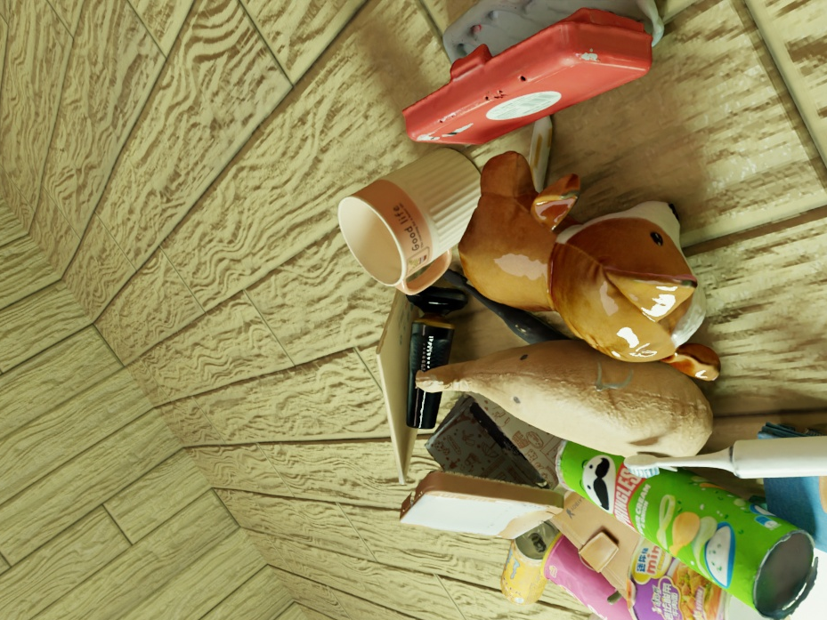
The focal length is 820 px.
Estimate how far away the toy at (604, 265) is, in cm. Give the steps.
Edges: (460, 239), (703, 320)
Physical size ~ 18.0 cm
Size in the image = sqrt((703 - 460)**2 + (320 - 239)**2) = 256 px
Depth = focal length * physical size / size in the image = 820 * 18.0 / 256 = 57.7 cm
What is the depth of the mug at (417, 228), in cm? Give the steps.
Edges: (349, 249), (480, 175)
Physical size ~ 13.1 cm
Size in the image = sqrt((480 - 349)**2 + (249 - 175)**2) = 150 px
Depth = focal length * physical size / size in the image = 820 * 13.1 / 150 = 71.6 cm
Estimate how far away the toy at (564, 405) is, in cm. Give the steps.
Edges: (421, 373), (705, 444)
Physical size ~ 22.3 cm
Size in the image = sqrt((705 - 421)**2 + (444 - 373)**2) = 293 px
Depth = focal length * physical size / size in the image = 820 * 22.3 / 293 = 62.4 cm
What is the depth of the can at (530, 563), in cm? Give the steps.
Edges: (543, 523), (519, 604)
Physical size ~ 10.5 cm
Size in the image = sqrt((543 - 519)**2 + (604 - 523)**2) = 84 px
Depth = focal length * physical size / size in the image = 820 * 10.5 / 84 = 102.5 cm
